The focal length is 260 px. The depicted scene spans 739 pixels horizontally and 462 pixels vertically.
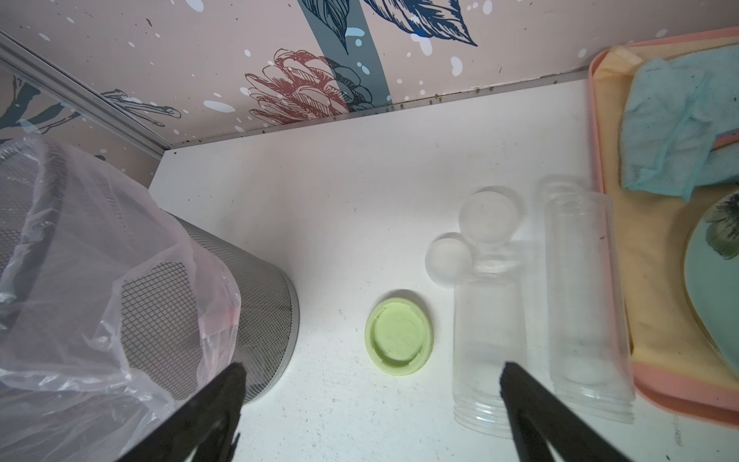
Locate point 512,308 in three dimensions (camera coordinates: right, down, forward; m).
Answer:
(0.155, 0.081, 0.283)

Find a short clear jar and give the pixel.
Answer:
(488, 352)

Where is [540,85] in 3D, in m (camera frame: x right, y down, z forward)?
(0.246, -0.193, 0.376)

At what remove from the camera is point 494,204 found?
1.061 feet

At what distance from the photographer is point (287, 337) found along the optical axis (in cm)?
33.8

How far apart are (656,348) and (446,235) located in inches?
8.05

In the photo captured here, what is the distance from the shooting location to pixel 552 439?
68 millimetres

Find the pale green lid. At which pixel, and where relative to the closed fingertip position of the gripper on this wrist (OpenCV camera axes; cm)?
[400,332], offset (3.5, 6.5, 21.2)

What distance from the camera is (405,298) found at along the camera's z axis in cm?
32.7

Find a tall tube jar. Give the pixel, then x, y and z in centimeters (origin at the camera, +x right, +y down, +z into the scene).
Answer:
(584,288), at (22.0, 5.8, 26.6)

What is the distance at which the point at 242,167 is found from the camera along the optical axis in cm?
52.8

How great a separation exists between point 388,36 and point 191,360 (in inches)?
17.12

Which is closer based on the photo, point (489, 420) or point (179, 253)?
point (179, 253)

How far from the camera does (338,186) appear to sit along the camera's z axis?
1.393 feet

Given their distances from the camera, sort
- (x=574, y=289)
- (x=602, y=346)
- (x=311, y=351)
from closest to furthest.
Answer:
(x=602, y=346) < (x=574, y=289) < (x=311, y=351)

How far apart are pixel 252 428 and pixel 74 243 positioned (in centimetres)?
30.4

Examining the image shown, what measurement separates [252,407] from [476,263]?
1.113ft

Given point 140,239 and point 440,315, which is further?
point 440,315

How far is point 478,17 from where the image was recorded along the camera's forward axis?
34.3 cm

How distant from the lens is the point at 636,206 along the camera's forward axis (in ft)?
0.868

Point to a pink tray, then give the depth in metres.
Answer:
[600, 159], 0.294 metres
